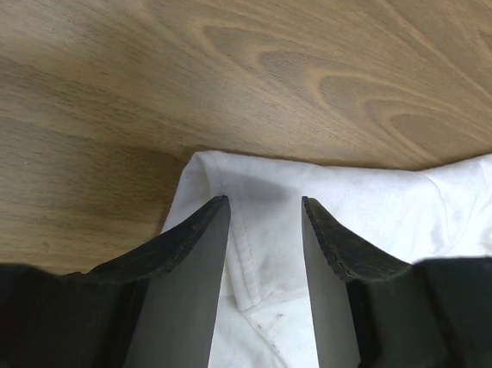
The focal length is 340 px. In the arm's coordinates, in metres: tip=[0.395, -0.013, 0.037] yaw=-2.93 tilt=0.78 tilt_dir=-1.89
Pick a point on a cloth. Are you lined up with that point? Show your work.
Cloth: at (485, 205)
Where the gripper would land if lowered straight down: (255, 196)
Error right in the image ≈ 0.186 m
Error up in the image ≈ -0.037 m
Image right, in the arm's axes = (cos(yaw), sin(yaw)) = (cos(-2.93), sin(-2.93)) = (-0.978, -0.210)
Image up, in the arm's axes = (-sin(yaw), cos(yaw)) = (0.210, -0.978)
Move = error right · image right + error up · image up = 0.186 · (-0.978, -0.210) + (-0.037) · (0.210, -0.978) = (-0.190, -0.003) m
Target = tip + move = (0.395, -0.013) + (-0.190, -0.003) = (0.205, -0.016) m
Distance to move = √((-0.190)² + (-0.003)²) = 0.190 m
Lined up (within 0.02 m)? 0.190 ≥ 0.02, so no
